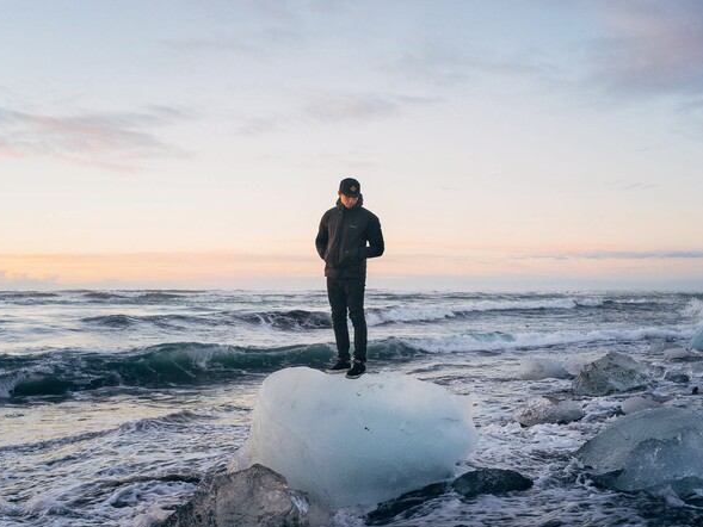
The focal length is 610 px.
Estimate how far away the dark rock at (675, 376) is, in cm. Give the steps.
Opposite edges: (663, 377), (690, 377)
Real span ≈ 40.9 cm
Apparent span = 690 − 663 = 27 px
Distance = focal length × real span / apparent span = 610 × 40.9 / 27 = 924.0 cm
